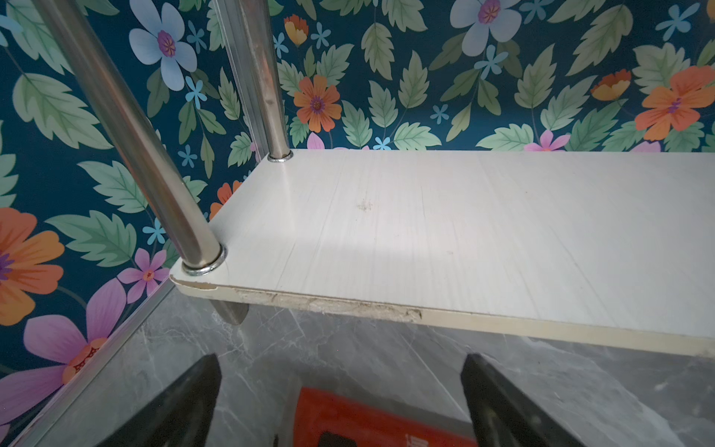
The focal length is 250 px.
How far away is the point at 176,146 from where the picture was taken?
327 mm

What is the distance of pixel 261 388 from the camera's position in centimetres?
17.6

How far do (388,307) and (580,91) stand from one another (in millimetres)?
421

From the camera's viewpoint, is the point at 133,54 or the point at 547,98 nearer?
the point at 133,54

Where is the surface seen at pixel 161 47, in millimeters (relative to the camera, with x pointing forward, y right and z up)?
(296, -216, 200)

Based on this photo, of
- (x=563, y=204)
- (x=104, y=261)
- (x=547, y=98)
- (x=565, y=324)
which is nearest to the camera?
(x=565, y=324)

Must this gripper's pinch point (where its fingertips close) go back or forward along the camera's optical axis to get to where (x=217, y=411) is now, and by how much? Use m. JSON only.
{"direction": "back", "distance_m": 0.018}

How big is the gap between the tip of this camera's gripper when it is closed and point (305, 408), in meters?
0.071

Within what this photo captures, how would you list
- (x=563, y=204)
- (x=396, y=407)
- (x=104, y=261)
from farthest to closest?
1. (x=104, y=261)
2. (x=563, y=204)
3. (x=396, y=407)

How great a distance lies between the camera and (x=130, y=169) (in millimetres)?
127

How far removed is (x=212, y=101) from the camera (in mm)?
380

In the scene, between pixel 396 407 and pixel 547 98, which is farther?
pixel 547 98

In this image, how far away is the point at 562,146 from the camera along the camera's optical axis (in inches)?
15.07

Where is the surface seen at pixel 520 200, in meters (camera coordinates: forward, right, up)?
(0.206, 0.147, 0.021)

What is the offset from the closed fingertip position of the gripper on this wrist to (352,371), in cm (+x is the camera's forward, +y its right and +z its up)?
(8.6, 0.7, -4.7)

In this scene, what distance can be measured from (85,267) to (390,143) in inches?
16.98

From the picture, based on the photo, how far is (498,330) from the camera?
138mm

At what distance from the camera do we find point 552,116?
1.199ft

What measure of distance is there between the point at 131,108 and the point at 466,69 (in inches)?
15.82

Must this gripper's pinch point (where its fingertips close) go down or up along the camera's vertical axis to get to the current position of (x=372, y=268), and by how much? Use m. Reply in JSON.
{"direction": "up", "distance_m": 0.025}

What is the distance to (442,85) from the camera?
1.238 ft

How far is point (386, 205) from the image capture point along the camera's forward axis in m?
0.213

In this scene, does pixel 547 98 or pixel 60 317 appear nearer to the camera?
pixel 60 317

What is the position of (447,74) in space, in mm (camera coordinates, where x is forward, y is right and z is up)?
(368, 155, 211)

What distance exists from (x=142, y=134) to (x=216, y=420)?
0.123m

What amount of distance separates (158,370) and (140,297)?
0.147 m

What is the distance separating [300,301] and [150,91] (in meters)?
0.305
